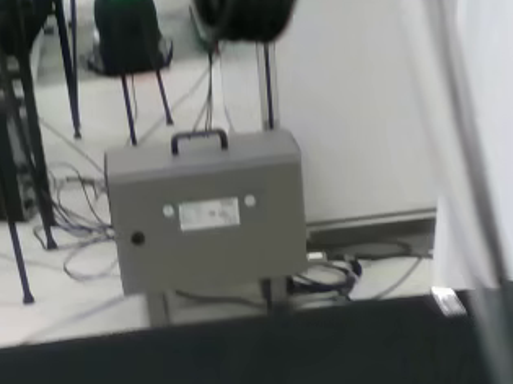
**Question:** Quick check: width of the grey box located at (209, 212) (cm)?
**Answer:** 44.4

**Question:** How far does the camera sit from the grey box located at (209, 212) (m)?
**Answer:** 2.305

